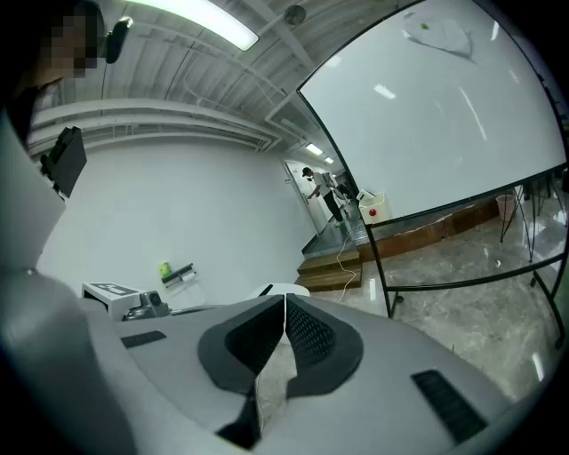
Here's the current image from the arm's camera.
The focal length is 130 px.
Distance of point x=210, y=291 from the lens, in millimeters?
around 1087 mm
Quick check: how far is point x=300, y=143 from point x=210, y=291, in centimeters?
around 360.3 cm
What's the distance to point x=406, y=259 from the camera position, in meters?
around 1.269 m
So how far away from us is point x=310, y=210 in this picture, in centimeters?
around 323.1 cm
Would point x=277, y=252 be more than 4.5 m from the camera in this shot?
nope
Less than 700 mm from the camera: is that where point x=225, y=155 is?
nope
